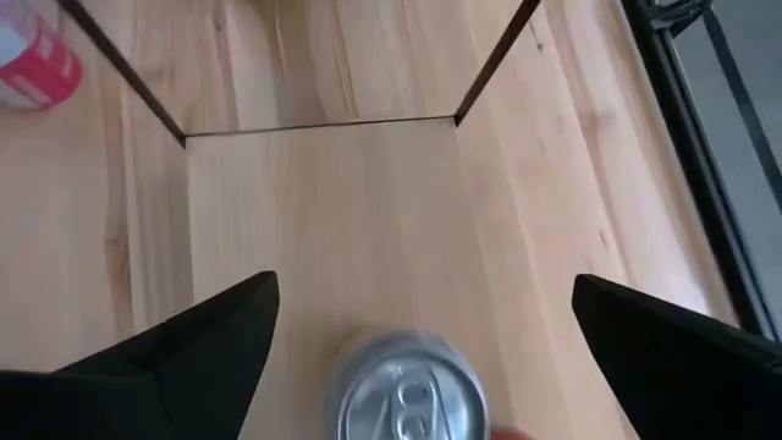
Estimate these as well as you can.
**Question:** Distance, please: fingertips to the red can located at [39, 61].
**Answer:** 332 millimetres.

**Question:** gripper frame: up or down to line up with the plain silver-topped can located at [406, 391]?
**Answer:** Down.

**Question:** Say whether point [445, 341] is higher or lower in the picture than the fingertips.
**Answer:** Lower.

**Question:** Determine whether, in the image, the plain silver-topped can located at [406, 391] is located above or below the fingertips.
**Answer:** Below.

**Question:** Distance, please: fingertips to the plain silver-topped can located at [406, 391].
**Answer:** 58 millimetres.

